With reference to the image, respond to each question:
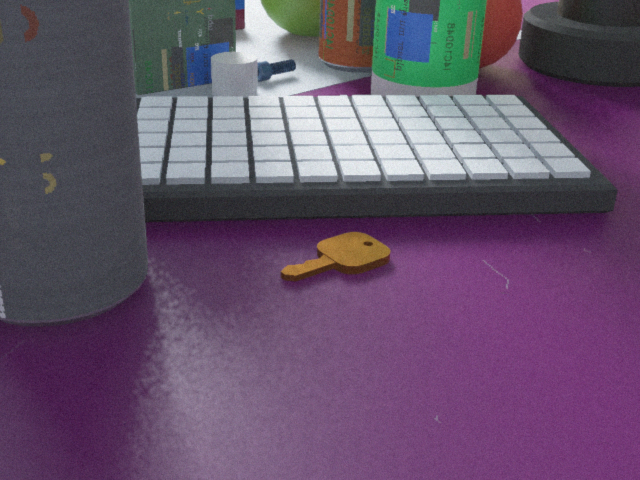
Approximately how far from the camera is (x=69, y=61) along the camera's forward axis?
0.808 ft

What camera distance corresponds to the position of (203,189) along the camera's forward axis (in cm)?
35.4

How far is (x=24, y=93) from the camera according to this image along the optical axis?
0.802 feet

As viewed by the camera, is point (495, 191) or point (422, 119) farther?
point (422, 119)

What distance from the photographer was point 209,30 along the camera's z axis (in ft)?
1.696

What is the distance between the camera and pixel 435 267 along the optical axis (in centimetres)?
32.9

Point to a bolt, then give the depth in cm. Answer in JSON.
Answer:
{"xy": [274, 69], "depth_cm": 54.1}

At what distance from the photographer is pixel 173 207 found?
35.2 cm

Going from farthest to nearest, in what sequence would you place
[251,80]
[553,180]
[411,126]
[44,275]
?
[251,80] → [411,126] → [553,180] → [44,275]

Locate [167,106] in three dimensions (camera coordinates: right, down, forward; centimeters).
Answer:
(-8.0, -7.0, 43.9)

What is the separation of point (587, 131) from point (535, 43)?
120 mm

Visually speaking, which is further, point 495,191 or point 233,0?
point 233,0

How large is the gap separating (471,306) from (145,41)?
0.285 metres

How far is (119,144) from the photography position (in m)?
0.272

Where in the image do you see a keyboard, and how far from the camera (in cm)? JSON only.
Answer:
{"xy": [358, 158], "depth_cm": 38.2}

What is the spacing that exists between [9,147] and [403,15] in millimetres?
284

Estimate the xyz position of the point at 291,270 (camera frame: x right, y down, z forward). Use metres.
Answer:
(-0.011, 0.012, 0.317)

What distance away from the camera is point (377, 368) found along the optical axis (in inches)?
10.59

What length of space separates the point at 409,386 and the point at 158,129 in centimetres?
20.6
